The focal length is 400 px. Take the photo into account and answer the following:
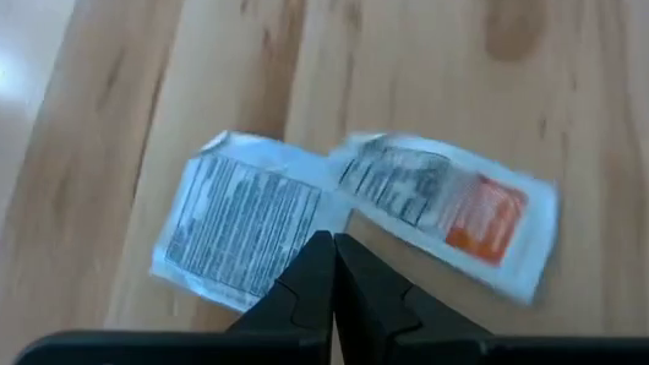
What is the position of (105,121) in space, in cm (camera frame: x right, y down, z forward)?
(-7.2, -2.0, 12.7)

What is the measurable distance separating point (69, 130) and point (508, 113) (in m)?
0.138

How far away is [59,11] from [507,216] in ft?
0.546

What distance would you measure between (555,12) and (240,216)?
112 mm

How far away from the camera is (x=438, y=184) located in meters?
0.112

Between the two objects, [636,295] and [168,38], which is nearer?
[636,295]

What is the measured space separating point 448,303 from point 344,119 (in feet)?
0.192

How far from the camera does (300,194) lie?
11.5cm

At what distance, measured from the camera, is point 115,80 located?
0.131 meters

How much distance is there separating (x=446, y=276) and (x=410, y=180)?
2.7cm

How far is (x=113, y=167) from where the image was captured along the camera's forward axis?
123 mm

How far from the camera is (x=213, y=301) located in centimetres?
10.9

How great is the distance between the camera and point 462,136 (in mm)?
115

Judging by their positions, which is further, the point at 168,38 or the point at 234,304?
the point at 168,38

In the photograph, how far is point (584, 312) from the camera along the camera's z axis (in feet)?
0.332

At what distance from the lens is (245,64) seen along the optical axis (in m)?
0.127

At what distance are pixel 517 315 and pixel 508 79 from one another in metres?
0.066

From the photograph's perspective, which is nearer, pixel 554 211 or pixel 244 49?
pixel 554 211

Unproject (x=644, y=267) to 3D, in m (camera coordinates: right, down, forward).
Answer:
(0.080, 0.021, 0.103)

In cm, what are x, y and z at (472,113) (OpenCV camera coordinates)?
(4.2, -2.0, 11.7)

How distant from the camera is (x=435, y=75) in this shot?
12.1cm
